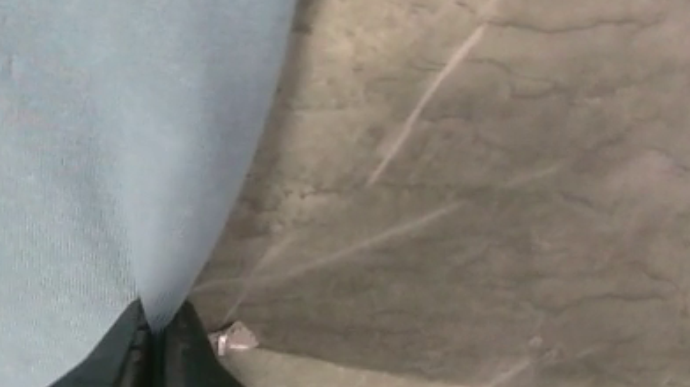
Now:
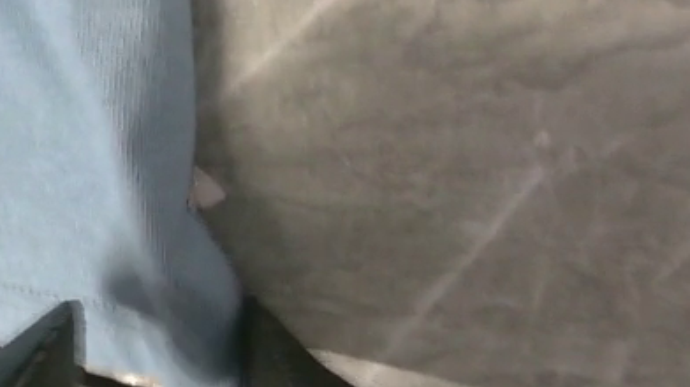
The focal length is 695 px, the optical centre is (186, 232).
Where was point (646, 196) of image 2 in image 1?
[597, 384]
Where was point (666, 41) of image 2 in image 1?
[638, 297]
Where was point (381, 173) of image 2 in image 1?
[403, 346]
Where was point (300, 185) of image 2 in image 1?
[330, 346]
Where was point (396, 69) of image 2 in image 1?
[441, 282]
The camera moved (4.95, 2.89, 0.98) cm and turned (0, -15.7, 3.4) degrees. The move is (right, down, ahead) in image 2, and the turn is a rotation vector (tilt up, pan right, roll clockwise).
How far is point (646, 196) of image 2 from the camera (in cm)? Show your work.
In image 1: (597, 384)
Lens distortion: small
With the camera's turn undone = (597, 384) rotated by (0, 15.7, -3.4) degrees = (925, 384)
Parallax in x = 925 - 646 = 279 px
Pixels from centre = 925 - 186 = 739 px
Depth = (focal length × move right - pixels from centre × move ahead) / parallax = (695 × 4.95 - 739 × 0.98) / 279 = (3440.25 - 724.22) / 279 = 2716.03 / 279 = 9.7 cm
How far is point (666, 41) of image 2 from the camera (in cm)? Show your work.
In image 1: (638, 297)
Lens distortion: small
With the camera's turn undone = (638, 297) rotated by (0, 15.7, -3.4) degrees = (983, 274)
Parallax in x = 983 - 666 = 317 px
Pixels from centre = 983 - 186 = 797 px
Depth = (focal length × move right - pixels from centre × move ahead) / parallax = (695 × 4.95 - 797 × 0.98) / 317 = (3440.25 - 781.06) / 317 = 2659.19 / 317 = 8.4 cm
